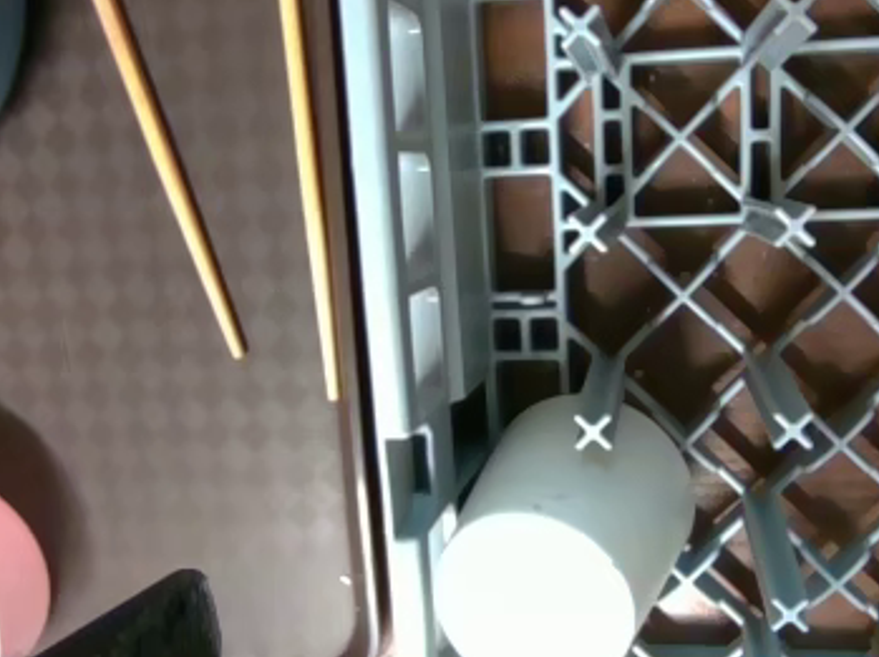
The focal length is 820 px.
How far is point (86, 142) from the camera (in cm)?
32.5
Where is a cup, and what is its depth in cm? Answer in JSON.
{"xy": [557, 547], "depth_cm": 22.7}
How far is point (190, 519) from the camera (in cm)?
35.2
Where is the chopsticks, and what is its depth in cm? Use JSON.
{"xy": [152, 142], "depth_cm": 31.9}
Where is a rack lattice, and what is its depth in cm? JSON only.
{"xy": [875, 268], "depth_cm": 29.0}
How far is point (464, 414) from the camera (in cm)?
29.5
